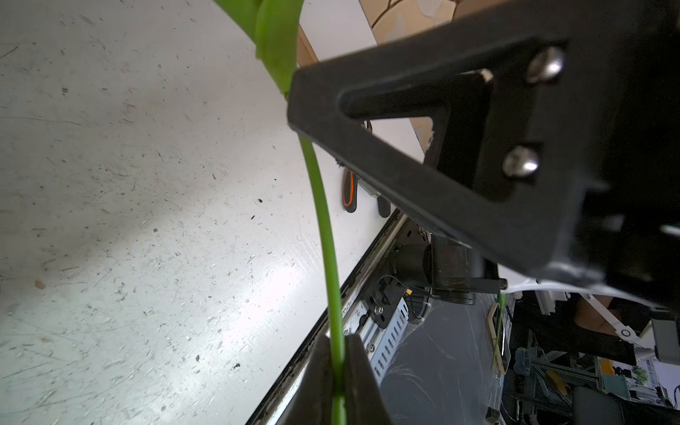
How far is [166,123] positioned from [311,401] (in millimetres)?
245

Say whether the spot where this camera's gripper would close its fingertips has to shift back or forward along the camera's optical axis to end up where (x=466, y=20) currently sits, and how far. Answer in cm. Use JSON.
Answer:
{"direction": "back", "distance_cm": 3.9}

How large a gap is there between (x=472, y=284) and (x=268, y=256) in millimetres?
240

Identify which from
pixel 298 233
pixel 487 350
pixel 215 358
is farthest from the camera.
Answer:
pixel 487 350

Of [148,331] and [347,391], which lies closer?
[347,391]

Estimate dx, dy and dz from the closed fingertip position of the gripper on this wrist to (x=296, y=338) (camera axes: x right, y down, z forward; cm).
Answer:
(-4.9, 8.6, 17.6)

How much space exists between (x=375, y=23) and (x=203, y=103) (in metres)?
0.46

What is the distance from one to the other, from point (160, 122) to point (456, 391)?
62.6 cm

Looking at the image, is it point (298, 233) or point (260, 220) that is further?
point (298, 233)

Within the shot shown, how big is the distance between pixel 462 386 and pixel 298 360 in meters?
0.42

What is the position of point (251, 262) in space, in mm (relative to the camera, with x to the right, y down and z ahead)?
(-92, 50, 249)

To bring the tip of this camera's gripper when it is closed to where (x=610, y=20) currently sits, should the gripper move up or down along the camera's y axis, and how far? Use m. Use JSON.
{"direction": "up", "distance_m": 0.085}

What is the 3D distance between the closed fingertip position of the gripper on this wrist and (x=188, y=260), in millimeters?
179

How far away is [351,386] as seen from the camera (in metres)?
0.07

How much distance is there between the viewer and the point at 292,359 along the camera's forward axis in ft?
0.87

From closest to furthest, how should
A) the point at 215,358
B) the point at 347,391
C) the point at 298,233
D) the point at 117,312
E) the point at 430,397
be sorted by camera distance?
the point at 347,391, the point at 117,312, the point at 215,358, the point at 298,233, the point at 430,397

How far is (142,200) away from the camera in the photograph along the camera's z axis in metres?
0.20

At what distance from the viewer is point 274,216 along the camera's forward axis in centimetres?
27.1

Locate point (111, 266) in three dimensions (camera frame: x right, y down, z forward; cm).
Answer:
(-17.3, 3.9, 17.9)

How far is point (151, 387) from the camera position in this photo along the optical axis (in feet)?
0.61

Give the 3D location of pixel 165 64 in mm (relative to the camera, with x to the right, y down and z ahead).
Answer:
(-162, -127, 220)

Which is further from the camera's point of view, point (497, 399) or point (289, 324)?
point (497, 399)

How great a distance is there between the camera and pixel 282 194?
0.924 feet

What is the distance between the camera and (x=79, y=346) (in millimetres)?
164

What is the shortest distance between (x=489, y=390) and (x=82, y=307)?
0.76 metres

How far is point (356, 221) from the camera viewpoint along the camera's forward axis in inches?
14.05

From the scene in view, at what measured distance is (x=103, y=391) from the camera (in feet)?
0.55
